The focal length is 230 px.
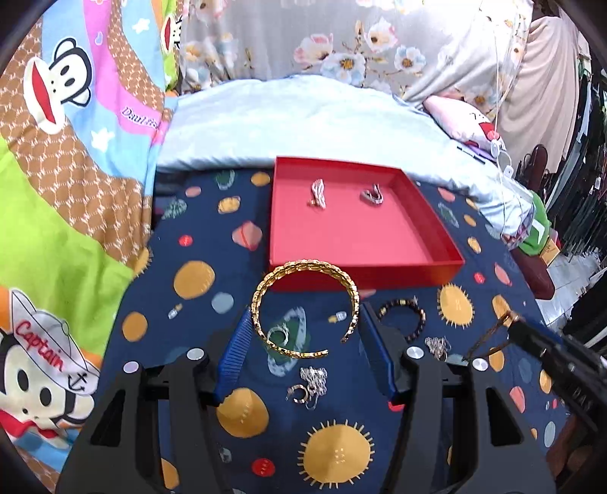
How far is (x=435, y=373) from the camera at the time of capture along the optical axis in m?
0.062

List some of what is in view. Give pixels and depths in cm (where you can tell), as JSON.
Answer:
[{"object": "pale blue quilt", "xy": [303, 113], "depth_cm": 62.5}, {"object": "shallow red cardboard tray", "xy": [364, 271], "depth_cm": 23.7}, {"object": "open gold chain-link bangle", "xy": [303, 307]}, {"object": "navy planet-print bedspread", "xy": [212, 243], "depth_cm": 29.7}, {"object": "silvery flower-chain earring", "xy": [309, 384]}, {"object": "dark beaded bracelet", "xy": [404, 315]}]

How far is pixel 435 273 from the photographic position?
255 millimetres

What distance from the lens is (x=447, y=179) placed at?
0.468 metres

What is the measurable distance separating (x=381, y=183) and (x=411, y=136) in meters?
0.392

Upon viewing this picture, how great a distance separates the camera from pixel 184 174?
0.399 meters

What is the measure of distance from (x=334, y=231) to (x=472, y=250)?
0.864 feet

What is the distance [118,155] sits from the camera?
316 millimetres

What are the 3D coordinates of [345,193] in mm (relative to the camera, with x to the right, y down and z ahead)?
(74, -96, 405)

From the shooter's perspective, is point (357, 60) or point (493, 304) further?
point (357, 60)

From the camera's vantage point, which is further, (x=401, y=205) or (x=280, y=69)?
(x=280, y=69)

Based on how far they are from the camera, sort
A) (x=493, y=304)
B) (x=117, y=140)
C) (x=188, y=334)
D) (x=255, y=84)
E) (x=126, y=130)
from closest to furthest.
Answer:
(x=188, y=334) → (x=493, y=304) → (x=117, y=140) → (x=126, y=130) → (x=255, y=84)

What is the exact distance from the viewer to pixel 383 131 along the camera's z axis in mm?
619

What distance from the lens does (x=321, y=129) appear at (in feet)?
1.756

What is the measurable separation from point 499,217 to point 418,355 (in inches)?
27.38

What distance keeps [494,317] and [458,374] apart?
0.980 feet

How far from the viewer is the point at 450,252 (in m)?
0.276

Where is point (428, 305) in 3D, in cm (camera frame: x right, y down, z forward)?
(15.8, 7.4, 26.0)
